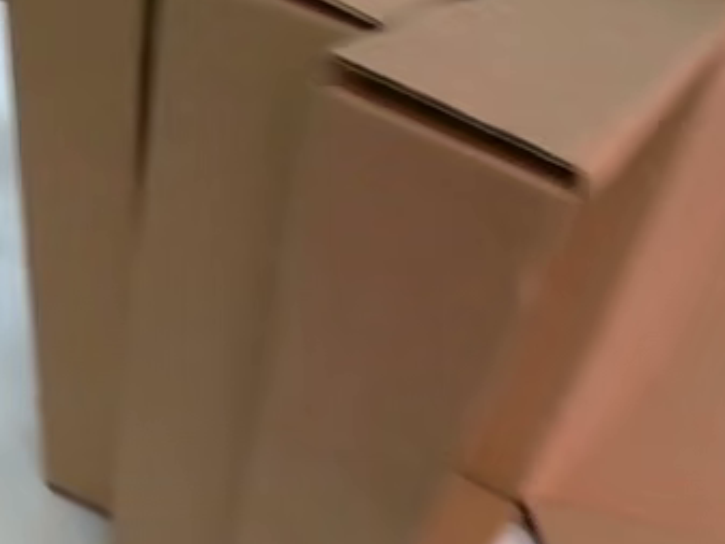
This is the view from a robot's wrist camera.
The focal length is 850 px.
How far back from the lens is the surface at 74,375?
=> About 12.1 in.
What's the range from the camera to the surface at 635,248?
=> About 12.8 in.
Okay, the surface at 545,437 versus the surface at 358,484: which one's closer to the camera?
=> The surface at 358,484.
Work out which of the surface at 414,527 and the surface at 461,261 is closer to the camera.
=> The surface at 461,261.
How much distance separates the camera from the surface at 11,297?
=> About 17.5 in.
